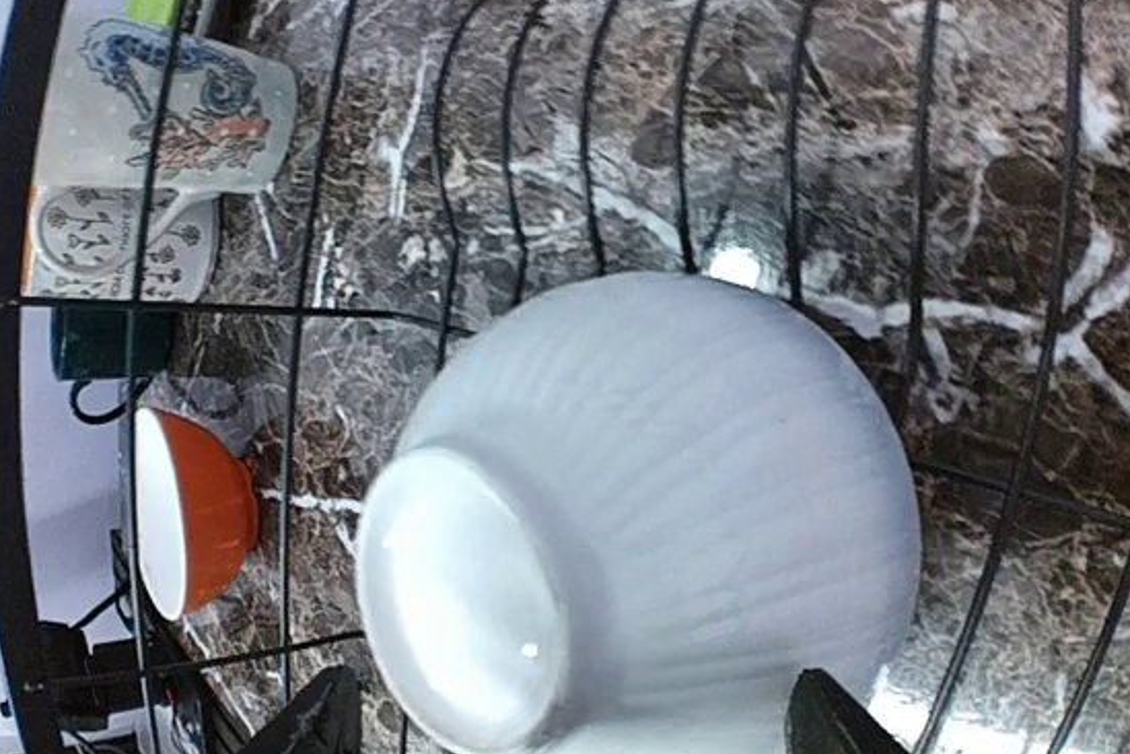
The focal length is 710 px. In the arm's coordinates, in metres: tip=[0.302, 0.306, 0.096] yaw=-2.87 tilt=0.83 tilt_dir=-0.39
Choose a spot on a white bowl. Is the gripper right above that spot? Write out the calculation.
White bowl: at (639, 513)
Going straight down, the gripper lands at: (574, 710)
Error right in the image ≈ 0.004 m
Error up in the image ≈ 0.029 m
Image right, in the arm's axes = (cos(yaw), sin(yaw)) = (cos(-2.87), sin(-2.87)) = (-0.963, -0.268)
Image up, in the arm's axes = (-sin(yaw), cos(yaw)) = (0.268, -0.963)
Move = error right * image right + error up * image up = 0.004 * (-0.963, -0.268) + 0.029 * (0.268, -0.963) = (0.004, -0.029) m
Goal = tip + move = (0.302, 0.306) + (0.004, -0.029) = (0.306, 0.277) m
Distance to move = sqrt(0.004^2 + (-0.029)^2) = 0.029 m
Lined up (within 0.02 m)? 0.029 >= 0.02, so no
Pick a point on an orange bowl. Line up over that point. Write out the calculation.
Orange bowl: at (194, 493)
Going straight down, the gripper lands at: (574, 710)
Error right in the image ≈ -0.278 m
Error up in the image ≈ -0.011 m (measured in the arm's xy plane; from this camera angle, the point appears above the landing spot)
Image right, in the arm's axes = (cos(yaw), sin(yaw)) = (cos(-2.87), sin(-2.87)) = (-0.963, -0.268)
Image up, in the arm's axes = (-sin(yaw), cos(yaw)) = (0.268, -0.963)
Move = error right * image right + error up * image up = -0.278 * (-0.963, -0.268) + (-0.011) * (0.268, -0.963) = (0.265, 0.085) m
Goal = tip + move = (0.302, 0.306) + (0.265, 0.085) = (0.567, 0.391) m
Distance to move = sqrt(0.265^2 + 0.085^2) = 0.278 m
Already lined up (within 0.02 m)? 0.278 >= 0.02, so no
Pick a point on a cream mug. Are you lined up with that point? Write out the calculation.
Cream mug: at (227, 128)
Going straight down, the gripper lands at: (574, 710)
Error right in the image ≈ -0.259 m
Error up in the image ≈ 0.166 m
Image right, in the arm's axes = (cos(yaw), sin(yaw)) = (cos(-2.87), sin(-2.87)) = (-0.963, -0.268)
Image up, in the arm's axes = (-sin(yaw), cos(yaw)) = (0.268, -0.963)
Move = error right * image right + error up * image up = -0.259 * (-0.963, -0.268) + 0.166 * (0.268, -0.963) = (0.294, -0.090) m
Goal = tip + move = (0.302, 0.306) + (0.294, -0.090) = (0.596, 0.216) m
Distance to move = sqrt(0.294^2 + (-0.090)^2) = 0.307 m
Lined up (within 0.02 m)? 0.307 >= 0.02, so no
